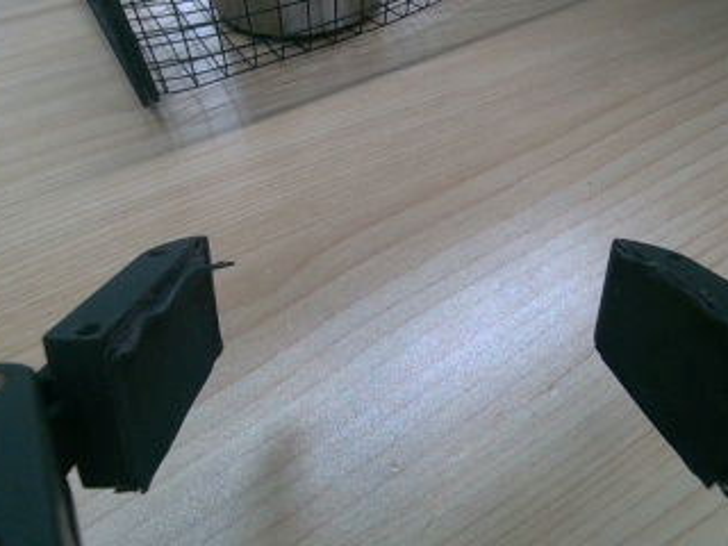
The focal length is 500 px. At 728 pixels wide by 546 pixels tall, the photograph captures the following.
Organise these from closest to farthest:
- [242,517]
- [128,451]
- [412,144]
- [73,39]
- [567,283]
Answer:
[128,451] < [242,517] < [567,283] < [412,144] < [73,39]

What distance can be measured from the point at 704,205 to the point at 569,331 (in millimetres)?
79

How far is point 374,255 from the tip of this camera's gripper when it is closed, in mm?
59

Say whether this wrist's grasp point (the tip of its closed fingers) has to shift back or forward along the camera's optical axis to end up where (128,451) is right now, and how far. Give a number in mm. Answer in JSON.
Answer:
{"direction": "back", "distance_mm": 36}

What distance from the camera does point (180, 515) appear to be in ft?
0.407

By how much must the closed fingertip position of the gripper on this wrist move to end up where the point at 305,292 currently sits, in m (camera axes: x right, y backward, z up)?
(-0.026, -0.051, -0.011)

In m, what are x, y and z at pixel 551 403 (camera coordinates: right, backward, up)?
(0.053, -0.137, -0.037)

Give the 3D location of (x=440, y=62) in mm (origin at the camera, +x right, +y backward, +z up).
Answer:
(35, -225, 97)

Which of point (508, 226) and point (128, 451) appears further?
point (508, 226)

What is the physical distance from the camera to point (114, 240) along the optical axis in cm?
17.2

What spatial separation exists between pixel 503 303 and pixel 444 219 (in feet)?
0.124

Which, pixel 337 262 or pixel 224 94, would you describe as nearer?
pixel 337 262

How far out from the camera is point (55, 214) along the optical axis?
0.587 ft

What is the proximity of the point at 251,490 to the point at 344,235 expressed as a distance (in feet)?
0.277

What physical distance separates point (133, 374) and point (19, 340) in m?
0.108

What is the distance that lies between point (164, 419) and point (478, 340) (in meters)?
0.095

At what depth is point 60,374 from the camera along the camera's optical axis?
2.71 inches

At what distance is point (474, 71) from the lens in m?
0.221

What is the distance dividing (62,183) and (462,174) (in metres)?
0.150

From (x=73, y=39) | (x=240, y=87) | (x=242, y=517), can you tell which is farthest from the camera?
(x=73, y=39)

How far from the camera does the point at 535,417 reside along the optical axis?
0.444 ft

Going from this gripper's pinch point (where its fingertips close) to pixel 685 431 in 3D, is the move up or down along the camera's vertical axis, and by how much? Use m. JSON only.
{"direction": "down", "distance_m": 0.030}

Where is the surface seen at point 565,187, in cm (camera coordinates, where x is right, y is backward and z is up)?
(7.5, -18.1, 3.2)

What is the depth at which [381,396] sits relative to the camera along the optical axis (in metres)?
0.139

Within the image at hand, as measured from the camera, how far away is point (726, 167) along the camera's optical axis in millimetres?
186

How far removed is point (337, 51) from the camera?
23.0 centimetres

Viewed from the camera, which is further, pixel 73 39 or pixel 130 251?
pixel 73 39
